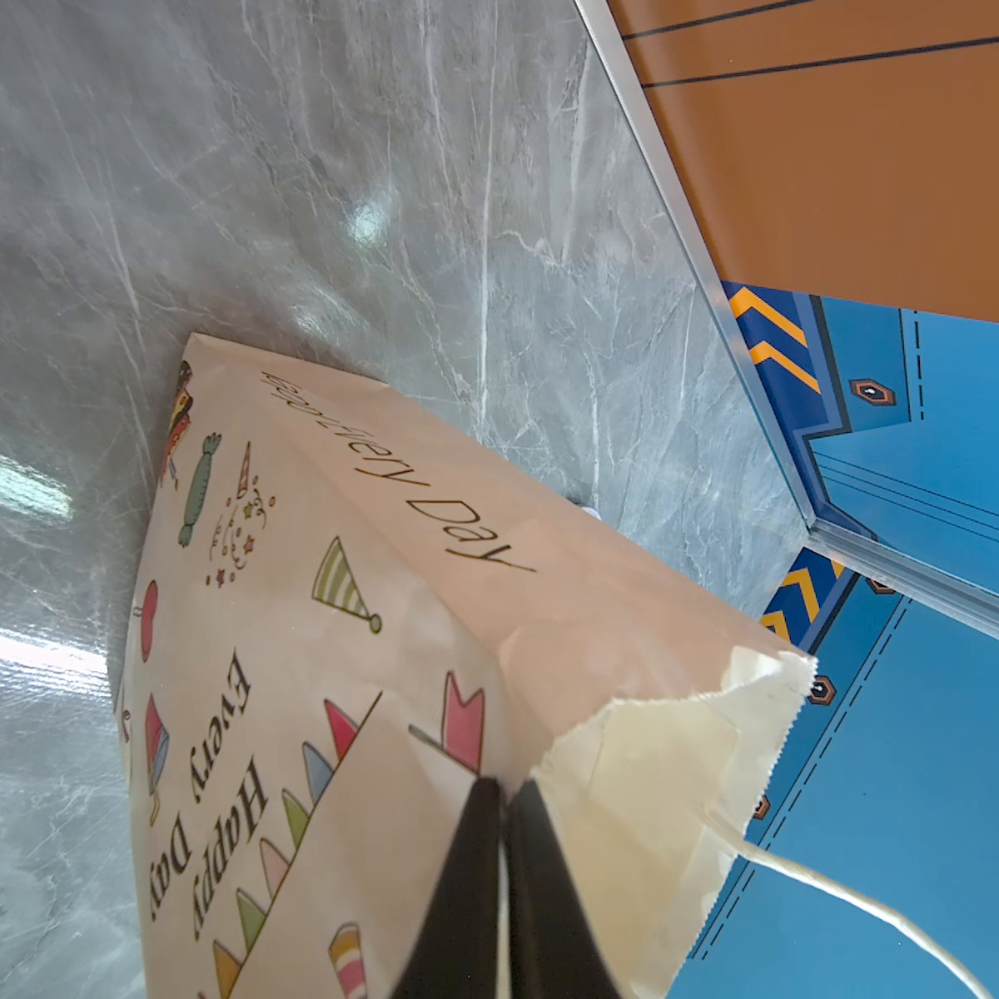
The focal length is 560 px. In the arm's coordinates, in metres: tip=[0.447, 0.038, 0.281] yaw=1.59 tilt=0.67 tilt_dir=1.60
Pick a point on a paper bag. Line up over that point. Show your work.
Paper bag: pixel (400, 629)
Going straight down, the gripper lands at: (179, 400)
Offset right in the picture: about -0.002 m
Offset up in the picture: about 0.016 m, ignoring height (the point only appears below the landing spot because of the viewpoint)
Picture right, in the arm's axes = (cos(yaw), sin(yaw)) = (cos(1.59), sin(1.59)) = (-0.019, 1.000)
Picture up, in the arm's axes = (-sin(yaw), cos(yaw)) = (-1.000, -0.019)
Move = offset right * picture right + offset up * picture up = -0.002 * (-0.019, 1.000) + 0.016 * (-1.000, -0.019) = (-0.016, -0.002) m
Goal = tip + move = (0.447, 0.038) + (-0.016, -0.002) = (0.431, 0.036) m
Length of the move = sqrt((-0.016)^2 + (-0.002)^2) = 0.016 m
Lined up before moving (within 0.02 m)? 0.016 < 0.02, so yes
